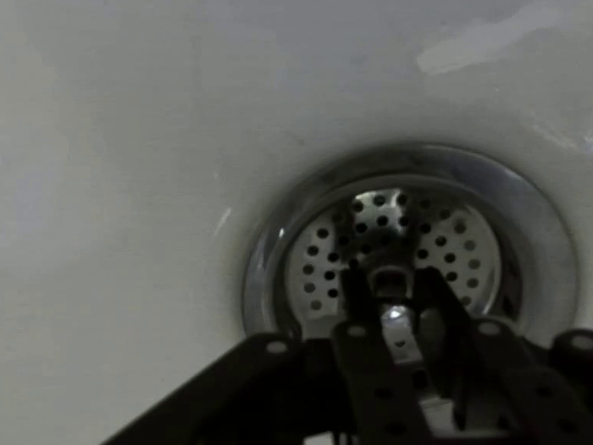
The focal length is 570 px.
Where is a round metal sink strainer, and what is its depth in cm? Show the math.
Position in the image: (410, 208)
Endpoints: (259, 237), (571, 247)
Size in the image = sqrt((571 - 259)^2 + (247 - 237)^2) = 312 px
Actual size ≈ 10.1 cm
Distance from the camera = focal length * actual size / size in the image = 570 * 10.1 / 312 = 18.5 cm
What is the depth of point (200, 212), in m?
0.180
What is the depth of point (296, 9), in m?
0.156
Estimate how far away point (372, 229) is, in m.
0.184
